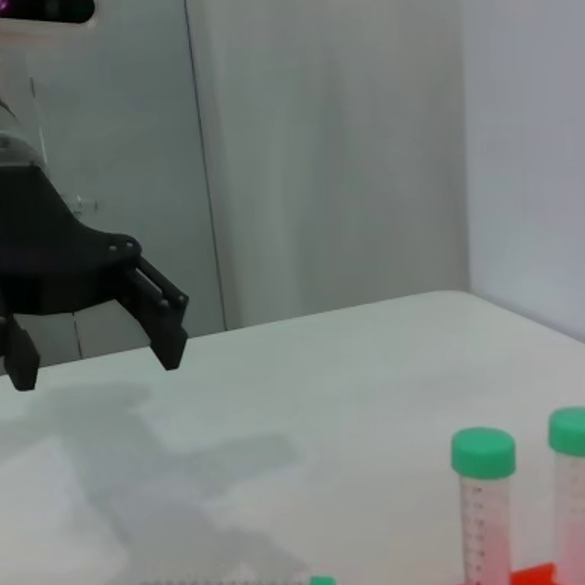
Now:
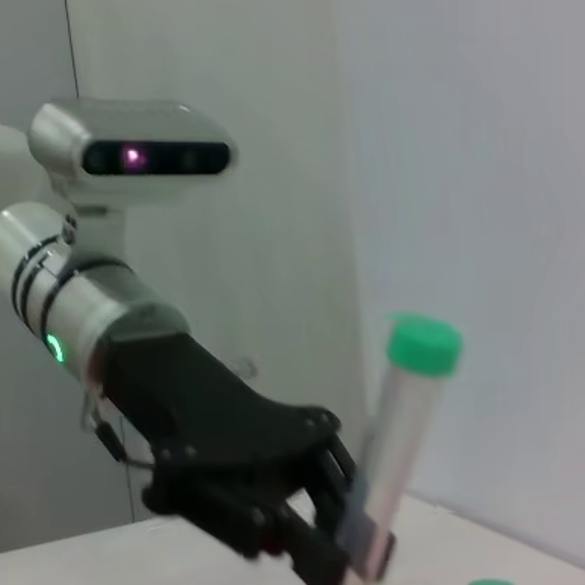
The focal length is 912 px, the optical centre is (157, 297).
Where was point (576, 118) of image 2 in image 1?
out of view
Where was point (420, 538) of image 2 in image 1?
[516, 356]
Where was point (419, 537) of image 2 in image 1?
[514, 355]
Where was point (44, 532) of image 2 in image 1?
[139, 341]
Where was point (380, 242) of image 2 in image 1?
[494, 30]
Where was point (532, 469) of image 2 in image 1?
out of view
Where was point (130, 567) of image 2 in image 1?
[205, 380]
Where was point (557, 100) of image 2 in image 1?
out of view
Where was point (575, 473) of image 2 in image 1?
out of view
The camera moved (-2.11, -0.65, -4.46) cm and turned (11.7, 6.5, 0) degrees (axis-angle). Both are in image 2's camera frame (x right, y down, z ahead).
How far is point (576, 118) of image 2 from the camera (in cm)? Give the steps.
Same point in image 1: out of view, so can't triangulate
Estimated depth ≈ 63.6 cm
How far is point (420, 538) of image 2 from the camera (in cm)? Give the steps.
Same point in image 1: (516, 356)
Lens distortion: small
Corrected for the turn = (516, 356) rotated by (-11.7, -6.5, 0) degrees = (411, 542)
Disparity in x = 411 - 420 = -9 px, too small to triangulate
Estimated depth ≈ 77.2 cm
